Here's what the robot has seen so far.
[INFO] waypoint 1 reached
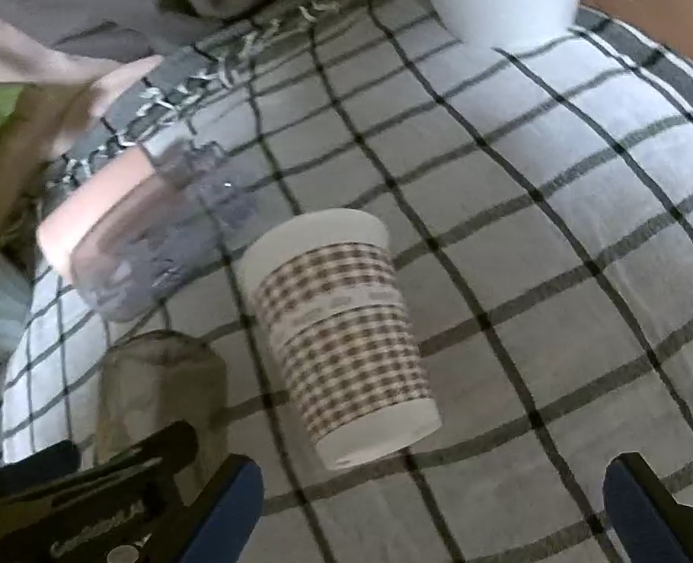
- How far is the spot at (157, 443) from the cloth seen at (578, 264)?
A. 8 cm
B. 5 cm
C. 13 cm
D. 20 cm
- D
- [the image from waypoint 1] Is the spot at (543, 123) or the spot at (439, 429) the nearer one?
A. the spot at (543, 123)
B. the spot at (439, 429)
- B
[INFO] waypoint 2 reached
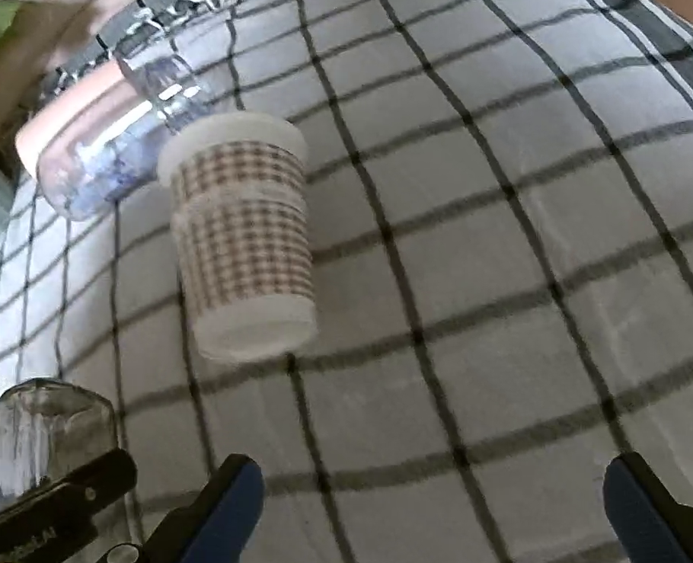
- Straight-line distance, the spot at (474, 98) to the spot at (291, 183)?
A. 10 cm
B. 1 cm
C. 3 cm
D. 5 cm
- A
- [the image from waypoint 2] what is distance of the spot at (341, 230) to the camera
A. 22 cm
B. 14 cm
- A
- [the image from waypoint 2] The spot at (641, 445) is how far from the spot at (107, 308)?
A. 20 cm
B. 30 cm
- B
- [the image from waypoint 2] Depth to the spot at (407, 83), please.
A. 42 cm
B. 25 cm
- B
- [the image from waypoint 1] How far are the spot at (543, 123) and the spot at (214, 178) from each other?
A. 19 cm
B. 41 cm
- A
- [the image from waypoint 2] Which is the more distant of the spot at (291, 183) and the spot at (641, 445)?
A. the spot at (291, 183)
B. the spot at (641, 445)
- A
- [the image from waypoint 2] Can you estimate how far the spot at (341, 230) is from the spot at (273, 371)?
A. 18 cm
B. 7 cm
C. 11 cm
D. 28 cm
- B
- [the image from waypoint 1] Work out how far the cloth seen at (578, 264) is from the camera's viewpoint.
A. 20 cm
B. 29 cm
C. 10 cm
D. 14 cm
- A
